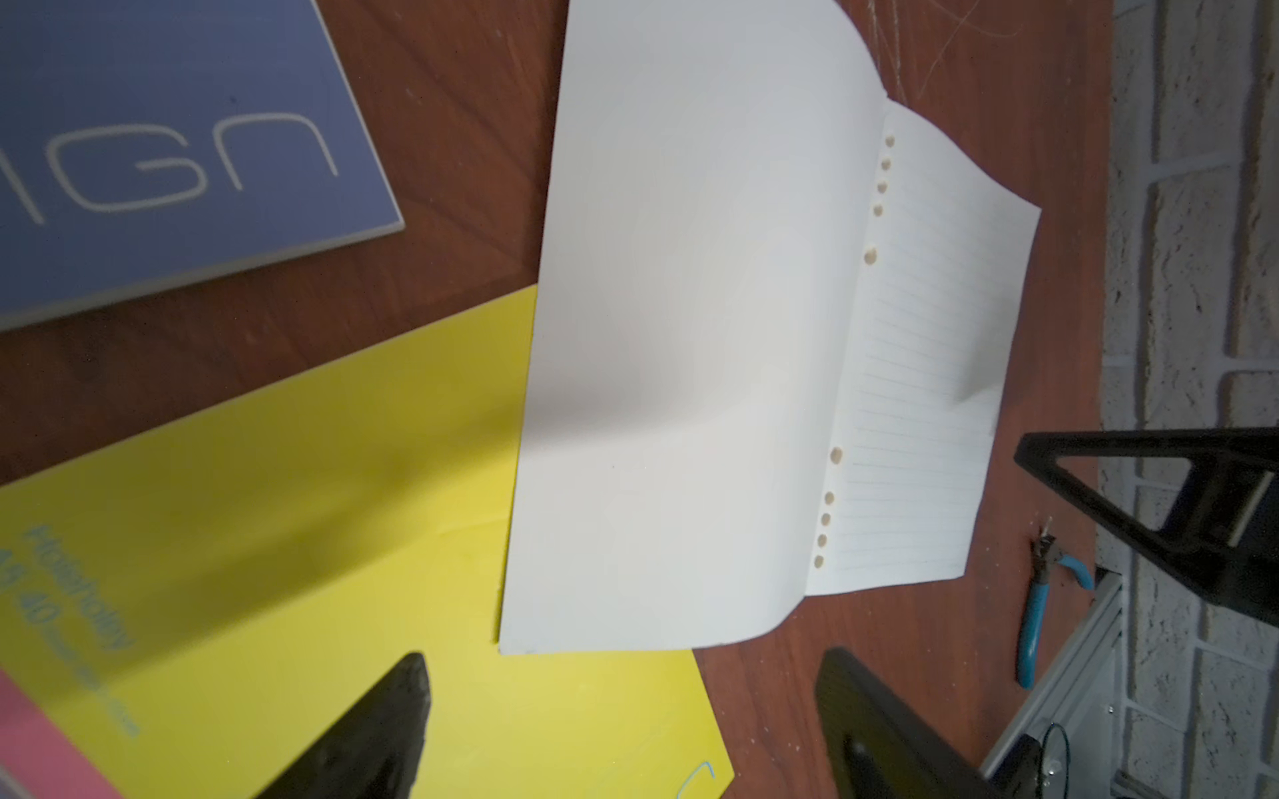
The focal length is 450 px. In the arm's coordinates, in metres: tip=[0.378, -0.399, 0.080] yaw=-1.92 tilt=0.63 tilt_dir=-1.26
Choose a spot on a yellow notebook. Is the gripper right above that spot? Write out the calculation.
Yellow notebook: pixel (233, 561)
Where the gripper would land: (544, 557)
Offset right in the picture ≈ -0.076 m
Offset up in the picture ≈ 0.016 m
Picture right, in the arm's axes = (cos(yaw), sin(yaw)) = (cos(-1.92), sin(-1.92)) = (-0.342, -0.940)
Picture up, in the arm's axes = (-sin(yaw), cos(yaw)) = (0.940, -0.342)
Move = offset right × picture right + offset up × picture up = -0.076 × (-0.342, -0.940) + 0.016 × (0.940, -0.342) = (0.041, 0.066) m
Target = tip + move = (0.378, -0.399) + (0.041, 0.066) = (0.419, -0.333) m
Distance to move = √(0.041² + 0.066²) = 0.078 m
Lined up (within 0.02 m)? 0.078 ≥ 0.02, so no
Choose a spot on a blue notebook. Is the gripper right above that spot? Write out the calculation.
Blue notebook: pixel (188, 159)
Where the gripper would land: (544, 557)
Offset right in the picture ≈ -0.075 m
Offset up in the picture ≈ 0.099 m
Picture right, in the arm's axes = (cos(yaw), sin(yaw)) = (cos(-1.92), sin(-1.92)) = (-0.342, -0.940)
Picture up, in the arm's axes = (-sin(yaw), cos(yaw)) = (0.940, -0.342)
Move = offset right × picture right + offset up × picture up = -0.075 × (-0.342, -0.940) + 0.099 × (0.940, -0.342) = (0.119, 0.037) m
Target = tip + move = (0.378, -0.399) + (0.119, 0.037) = (0.497, -0.362) m
Distance to move = √(0.119² + 0.037²) = 0.125 m
Lined up (within 0.02 m)? 0.125 ≥ 0.02, so no
